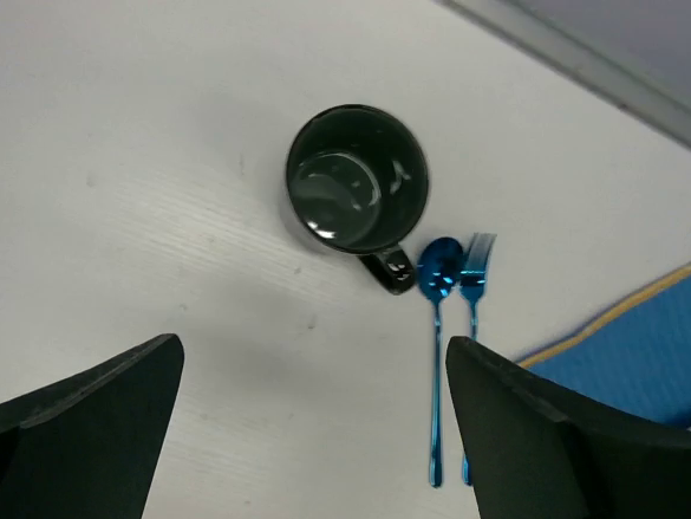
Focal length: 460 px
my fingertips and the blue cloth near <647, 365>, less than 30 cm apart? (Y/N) N
